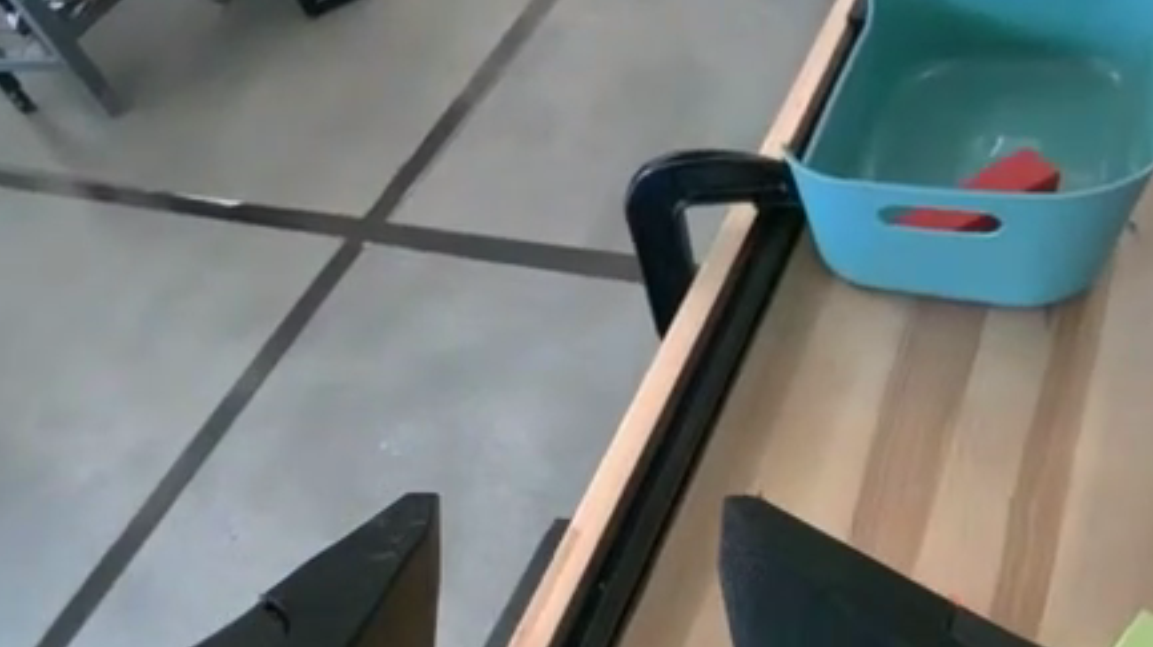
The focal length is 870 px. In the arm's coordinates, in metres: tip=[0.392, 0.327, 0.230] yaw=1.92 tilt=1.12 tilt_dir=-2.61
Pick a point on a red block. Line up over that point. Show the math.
Red block: at (1013, 171)
Spot straight below the gripper: below the picture
Error right in the picture ≈ 0.163 m
Error up in the picture ≈ 0.291 m
Picture right, in the arm's axes = (cos(yaw), sin(yaw)) = (cos(1.92), sin(1.92)) = (-0.342, 0.940)
Picture up, in the arm's axes = (-sin(yaw), cos(yaw)) = (-0.940, -0.342)
Move = error right × picture right + error up × picture up = 0.163 × (-0.342, 0.940) + 0.291 × (-0.940, -0.342) = (-0.329, 0.054) m
Goal = tip + move = (0.392, 0.327) + (-0.329, 0.054) = (0.063, 0.381) m
Distance to move = √((-0.329)² + 0.054²) = 0.333 m
Lined up already (within 0.02 m)? 0.333 ≥ 0.02, so no
